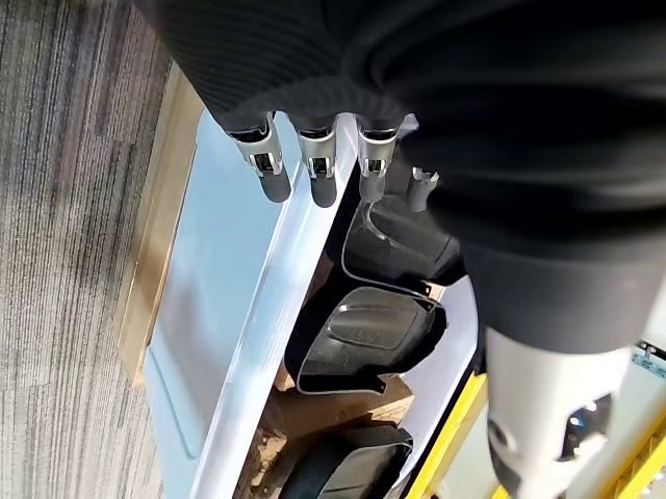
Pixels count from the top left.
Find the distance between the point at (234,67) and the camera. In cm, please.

7.1 centimeters.

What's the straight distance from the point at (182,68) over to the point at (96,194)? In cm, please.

52.4 centimeters.

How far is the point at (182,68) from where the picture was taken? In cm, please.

7.8 centimeters.

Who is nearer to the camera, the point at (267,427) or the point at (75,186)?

The point at (267,427).

